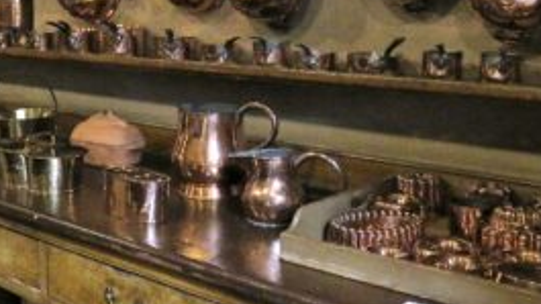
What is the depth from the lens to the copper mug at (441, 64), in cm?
152.1
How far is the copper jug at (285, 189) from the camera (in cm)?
161.4
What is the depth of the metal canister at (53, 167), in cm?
186.5
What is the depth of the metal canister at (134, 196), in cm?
164.8
